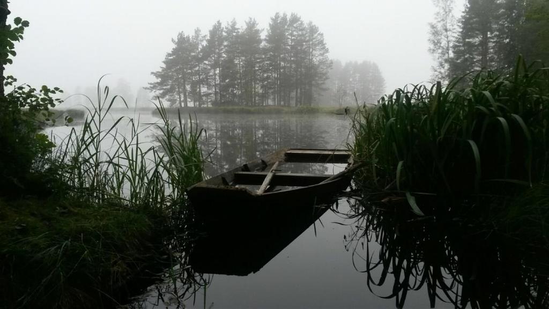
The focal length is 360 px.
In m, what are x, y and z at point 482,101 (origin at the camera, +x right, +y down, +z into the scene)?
(0.83, -0.21, 1.45)

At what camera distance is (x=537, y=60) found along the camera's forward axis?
4.73 ft

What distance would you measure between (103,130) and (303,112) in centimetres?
1191

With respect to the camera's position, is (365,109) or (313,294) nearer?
(313,294)

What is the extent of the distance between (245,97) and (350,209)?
13.1 meters

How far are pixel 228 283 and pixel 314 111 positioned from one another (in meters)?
12.4

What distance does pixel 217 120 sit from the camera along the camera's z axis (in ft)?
31.3

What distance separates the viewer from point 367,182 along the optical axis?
2025 mm

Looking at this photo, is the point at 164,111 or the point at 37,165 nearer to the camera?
the point at 37,165

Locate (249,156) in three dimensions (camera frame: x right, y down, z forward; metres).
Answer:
(-0.27, 0.02, 3.91)

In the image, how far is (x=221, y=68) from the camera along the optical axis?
13.9 metres

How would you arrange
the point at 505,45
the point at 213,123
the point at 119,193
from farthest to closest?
1. the point at 213,123
2. the point at 505,45
3. the point at 119,193

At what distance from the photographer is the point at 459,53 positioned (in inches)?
337

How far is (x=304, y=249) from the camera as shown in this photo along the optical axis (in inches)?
61.3

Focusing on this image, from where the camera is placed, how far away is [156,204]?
5.54 ft

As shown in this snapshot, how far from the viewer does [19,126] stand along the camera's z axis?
1.38 m

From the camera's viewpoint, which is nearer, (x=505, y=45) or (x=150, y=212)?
(x=150, y=212)

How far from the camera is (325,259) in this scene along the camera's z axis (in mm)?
1452

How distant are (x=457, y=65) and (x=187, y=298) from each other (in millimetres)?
8958

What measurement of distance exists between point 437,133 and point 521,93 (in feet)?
1.09

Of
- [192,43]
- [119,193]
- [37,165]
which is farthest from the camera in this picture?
[192,43]

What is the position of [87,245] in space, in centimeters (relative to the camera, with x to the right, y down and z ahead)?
(-57, 28, 111)

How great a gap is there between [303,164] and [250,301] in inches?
105
